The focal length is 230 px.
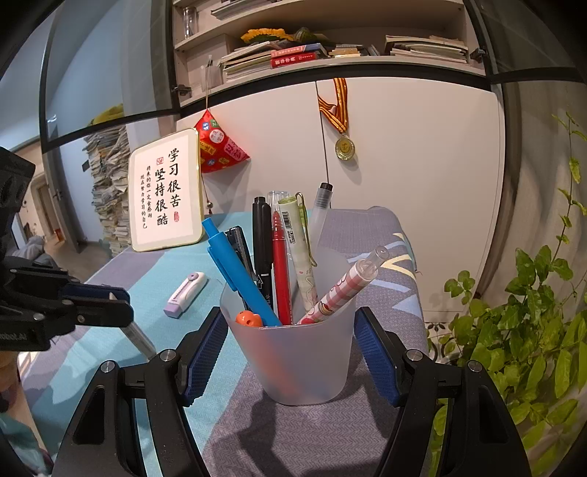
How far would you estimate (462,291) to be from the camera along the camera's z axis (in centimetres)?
38.8

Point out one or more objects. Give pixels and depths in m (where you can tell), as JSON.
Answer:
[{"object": "leafy plant", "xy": [532, 330]}, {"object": "frosted pen cup", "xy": [297, 360], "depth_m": 0.102}]

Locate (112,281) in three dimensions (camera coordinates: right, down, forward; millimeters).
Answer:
(-335, 56, 325)

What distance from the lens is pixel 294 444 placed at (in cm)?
11.0

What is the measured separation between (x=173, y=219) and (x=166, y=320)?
235mm

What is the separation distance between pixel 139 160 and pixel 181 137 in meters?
0.120

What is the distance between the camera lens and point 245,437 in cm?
11.5

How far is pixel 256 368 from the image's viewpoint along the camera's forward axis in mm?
117

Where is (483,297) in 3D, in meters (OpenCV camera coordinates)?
(0.735, 0.176, 0.625)

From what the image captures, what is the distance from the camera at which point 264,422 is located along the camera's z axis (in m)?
0.127

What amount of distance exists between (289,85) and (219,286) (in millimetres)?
566

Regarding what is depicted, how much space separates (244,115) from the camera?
0.573m

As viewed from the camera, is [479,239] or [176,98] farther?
[176,98]

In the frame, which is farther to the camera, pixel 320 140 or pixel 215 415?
pixel 320 140

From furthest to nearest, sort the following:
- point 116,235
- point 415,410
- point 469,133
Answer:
1. point 116,235
2. point 469,133
3. point 415,410

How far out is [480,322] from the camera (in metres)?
0.320

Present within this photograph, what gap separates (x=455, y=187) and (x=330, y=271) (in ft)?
1.883

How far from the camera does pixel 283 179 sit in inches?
25.49
